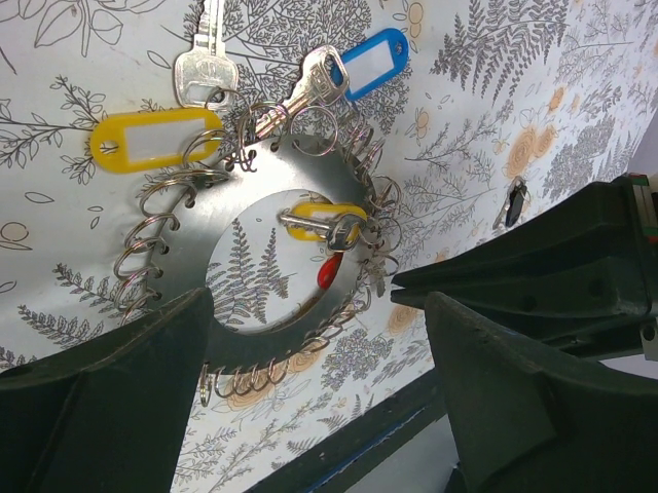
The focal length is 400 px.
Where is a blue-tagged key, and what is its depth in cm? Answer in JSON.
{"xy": [375, 62], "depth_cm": 19.9}
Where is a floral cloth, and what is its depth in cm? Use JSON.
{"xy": [81, 62], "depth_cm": 12.6}
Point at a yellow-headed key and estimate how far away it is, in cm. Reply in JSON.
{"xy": [324, 221], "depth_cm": 22.2}
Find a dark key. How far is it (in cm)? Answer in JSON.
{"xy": [514, 200], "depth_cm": 37.3}
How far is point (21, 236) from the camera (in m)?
0.136
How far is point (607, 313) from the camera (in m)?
0.152
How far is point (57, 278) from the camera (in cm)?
15.0
